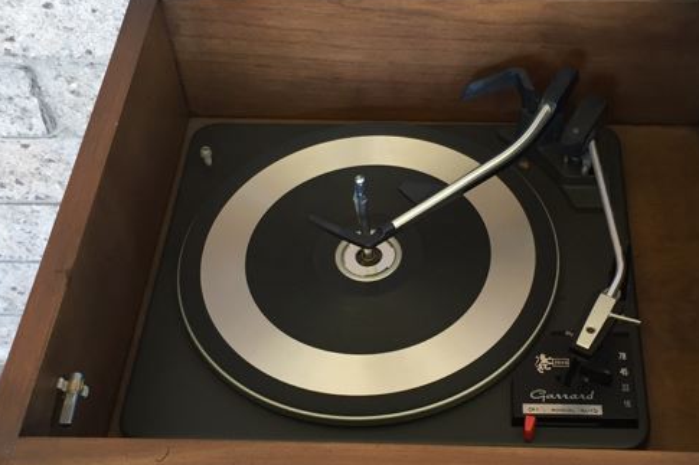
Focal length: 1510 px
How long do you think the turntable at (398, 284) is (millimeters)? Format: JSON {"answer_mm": 352}
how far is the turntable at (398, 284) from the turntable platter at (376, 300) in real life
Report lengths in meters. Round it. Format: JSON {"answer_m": 0.02}
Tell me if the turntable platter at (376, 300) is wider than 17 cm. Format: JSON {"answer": true}
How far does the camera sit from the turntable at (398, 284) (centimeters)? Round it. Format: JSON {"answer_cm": 110}
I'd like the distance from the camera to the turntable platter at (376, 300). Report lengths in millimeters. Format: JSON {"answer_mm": 1097}
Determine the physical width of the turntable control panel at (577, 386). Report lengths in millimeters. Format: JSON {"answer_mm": 91}
